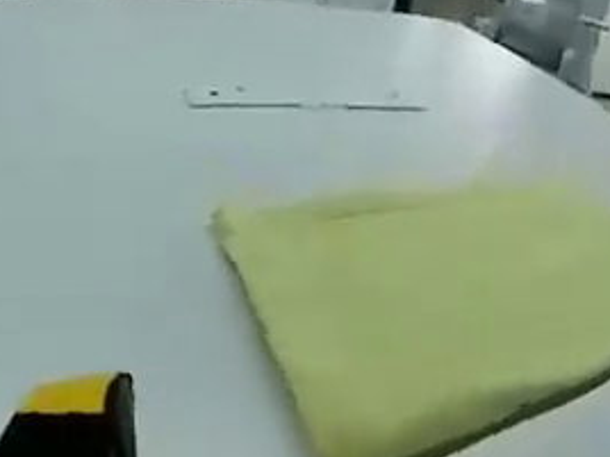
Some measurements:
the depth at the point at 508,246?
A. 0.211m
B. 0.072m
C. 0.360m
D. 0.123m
C
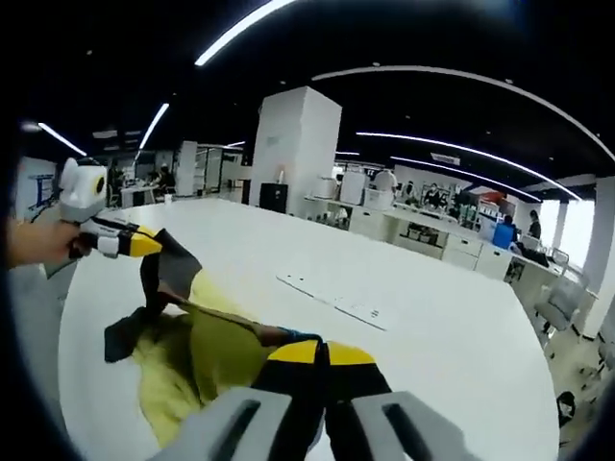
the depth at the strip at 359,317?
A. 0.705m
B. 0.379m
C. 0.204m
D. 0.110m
B
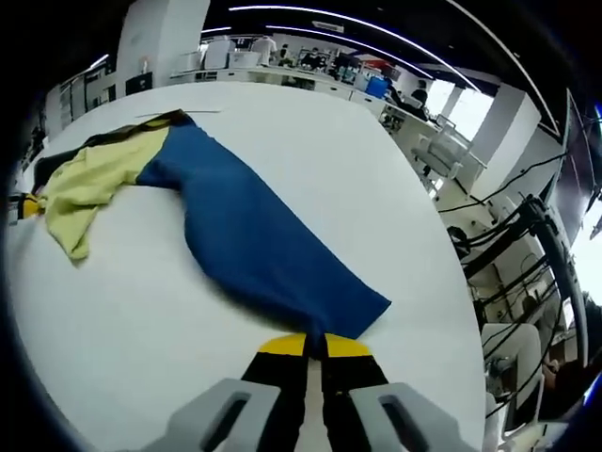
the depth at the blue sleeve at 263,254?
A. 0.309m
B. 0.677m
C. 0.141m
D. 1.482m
C
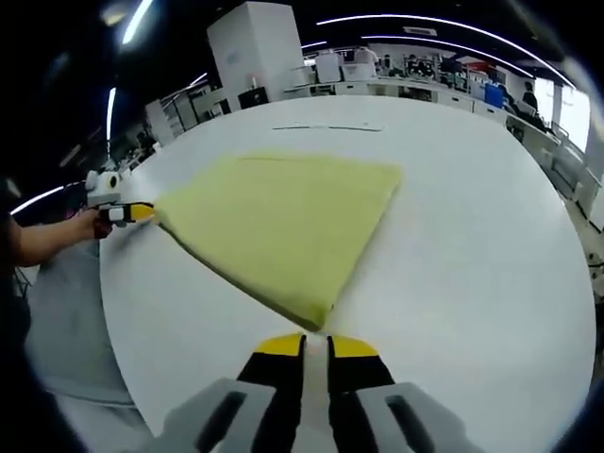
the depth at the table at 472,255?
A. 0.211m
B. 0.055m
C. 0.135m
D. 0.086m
C
